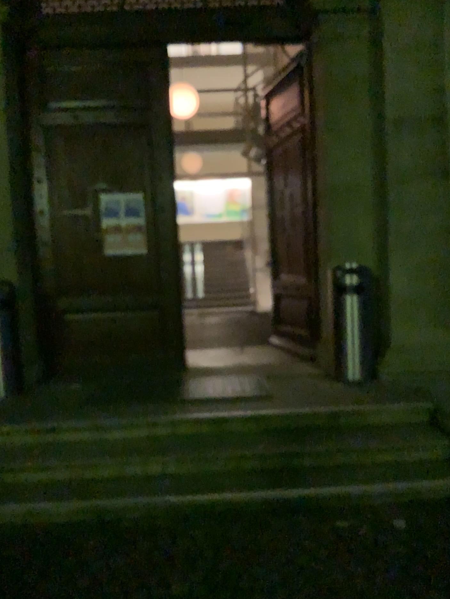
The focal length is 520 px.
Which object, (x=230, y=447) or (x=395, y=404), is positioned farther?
(x=395, y=404)

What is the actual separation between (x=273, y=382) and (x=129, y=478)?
164 centimetres

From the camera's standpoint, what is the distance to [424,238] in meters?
4.64

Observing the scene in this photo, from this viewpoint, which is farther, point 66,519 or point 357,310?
point 357,310

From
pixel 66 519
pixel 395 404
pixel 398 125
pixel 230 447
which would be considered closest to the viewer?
pixel 66 519

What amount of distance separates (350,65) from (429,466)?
3570 millimetres

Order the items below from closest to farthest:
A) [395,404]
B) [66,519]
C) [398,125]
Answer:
[66,519]
[395,404]
[398,125]

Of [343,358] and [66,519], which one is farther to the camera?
[343,358]

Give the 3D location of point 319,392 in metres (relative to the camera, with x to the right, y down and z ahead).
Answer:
(0.79, 0.77, 4.37)

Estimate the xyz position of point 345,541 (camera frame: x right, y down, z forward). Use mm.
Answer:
(654, 1310, 2848)

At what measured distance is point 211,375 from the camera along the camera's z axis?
191 inches

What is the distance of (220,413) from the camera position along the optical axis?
4013mm

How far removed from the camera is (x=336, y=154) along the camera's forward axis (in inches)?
194

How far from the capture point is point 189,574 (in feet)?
8.58

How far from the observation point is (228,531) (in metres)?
2.97

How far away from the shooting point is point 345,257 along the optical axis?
197 inches

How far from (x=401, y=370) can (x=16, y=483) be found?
327 cm

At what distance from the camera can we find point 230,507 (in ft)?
10.5

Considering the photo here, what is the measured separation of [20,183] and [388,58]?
140 inches

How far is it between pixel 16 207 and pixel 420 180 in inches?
146

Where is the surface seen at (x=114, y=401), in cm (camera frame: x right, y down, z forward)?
(-90, 84, 427)

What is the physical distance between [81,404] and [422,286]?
3116 millimetres

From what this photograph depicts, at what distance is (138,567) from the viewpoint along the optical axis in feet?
8.82
